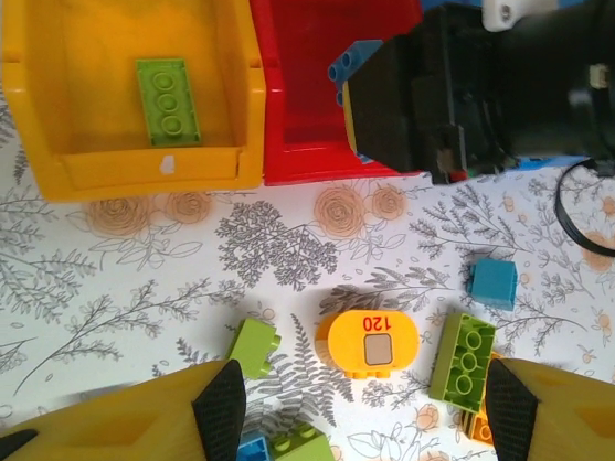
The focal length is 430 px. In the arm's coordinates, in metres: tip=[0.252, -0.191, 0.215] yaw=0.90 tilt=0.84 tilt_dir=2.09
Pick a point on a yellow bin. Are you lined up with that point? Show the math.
Yellow bin: at (144, 167)
Spot straight below the gripper: (249, 369)
Error right in the image ≈ -0.068 m
Error up in the image ≈ 0.110 m
Image right, in the arm's axes = (cos(yaw), sin(yaw)) = (cos(0.90), sin(0.90)) = (0.622, 0.783)
Image up, in the arm's axes = (-sin(yaw), cos(yaw)) = (-0.783, 0.622)
Move = error right × image right + error up × image up = -0.068 × (0.622, 0.783) + 0.110 × (-0.783, 0.622) = (-0.128, 0.015) m
Target = tip + move = (0.252, -0.191) + (-0.128, 0.015) = (0.124, -0.176) m
Distance to move = √((-0.128)² + 0.015²) = 0.129 m
Lined up (within 0.02 m)? 0.129 ≥ 0.02, so no
